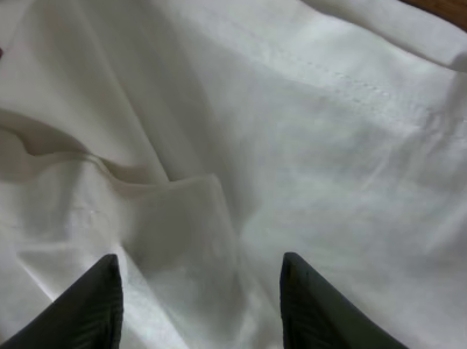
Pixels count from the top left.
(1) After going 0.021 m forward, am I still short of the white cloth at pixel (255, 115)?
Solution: Yes.
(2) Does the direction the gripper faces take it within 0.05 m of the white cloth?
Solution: Yes.
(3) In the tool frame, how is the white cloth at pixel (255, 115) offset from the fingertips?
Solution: Right by 0.017 m / up by 0.027 m / forward by 0.039 m.
